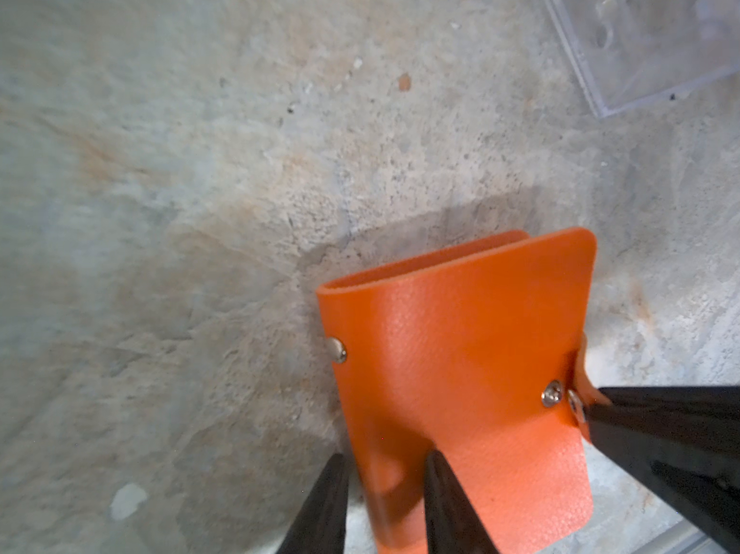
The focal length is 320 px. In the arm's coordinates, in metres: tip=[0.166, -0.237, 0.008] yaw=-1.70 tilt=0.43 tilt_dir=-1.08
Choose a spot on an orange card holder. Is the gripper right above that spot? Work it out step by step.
Orange card holder: pixel (456, 325)
Where the gripper would land: (381, 471)
Offset right in the picture ~ 0.017 m
Offset up in the picture ~ 0.043 m
Picture right, in the arm's axes = (cos(yaw), sin(yaw)) = (cos(-1.70), sin(-1.70)) = (-0.129, -0.992)
Picture up, in the arm's axes = (-sin(yaw), cos(yaw)) = (0.992, -0.129)
Move = offset right * picture right + offset up * picture up = 0.017 * (-0.129, -0.992) + 0.043 * (0.992, -0.129) = (0.040, -0.022) m
Goal = tip + move = (0.166, -0.237) + (0.040, -0.022) = (0.206, -0.259) m
Distance to move = sqrt(0.040**2 + (-0.022)**2) = 0.046 m
Lined up (within 0.02 m)? 0.046 >= 0.02, so no
